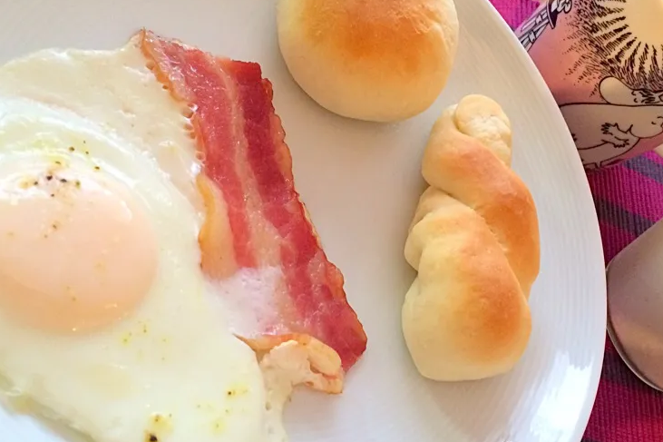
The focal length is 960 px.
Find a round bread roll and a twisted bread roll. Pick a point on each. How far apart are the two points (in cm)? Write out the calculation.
Round bread roll: at (367, 29), depth ≈ 31.9 cm
Twisted bread roll: at (469, 250), depth ≈ 31.3 cm
Offset across the image ≈ 8.1 cm
Depth offset = 31.9 − 31.3 = 0.6 cm
Total distance = √(offset across the image² + depth offset²) = √(8.1² + 0.6²) = 8.1 cm
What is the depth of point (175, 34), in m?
0.320
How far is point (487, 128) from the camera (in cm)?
34.3
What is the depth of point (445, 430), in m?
0.317
